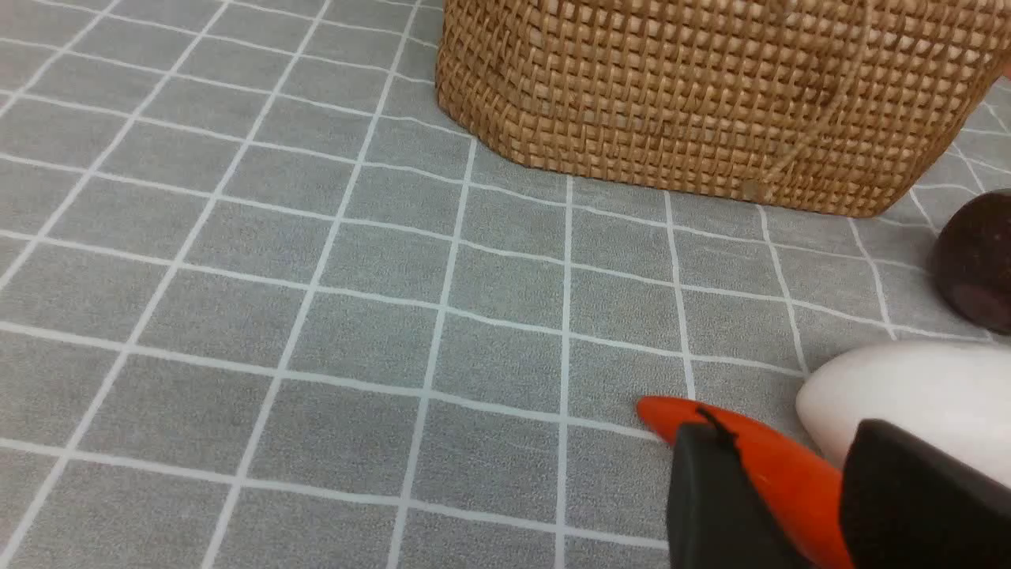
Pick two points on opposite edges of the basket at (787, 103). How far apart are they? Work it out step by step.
Real size: about 24.0 cm
Edge pixels: (441, 108), (974, 108)
Apparent size = 974 - 441 = 533 px
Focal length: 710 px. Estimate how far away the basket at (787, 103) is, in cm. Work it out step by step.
Depth = focal length * real size / apparent size = 710 * 24.0 / 533 = 32.0 cm
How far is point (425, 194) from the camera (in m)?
0.301
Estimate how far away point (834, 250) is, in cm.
33.1
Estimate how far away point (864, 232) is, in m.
0.346
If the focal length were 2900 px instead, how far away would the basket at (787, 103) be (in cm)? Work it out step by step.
Depth = focal length * real size / apparent size = 2900 * 24.0 / 533 = 130.6 cm
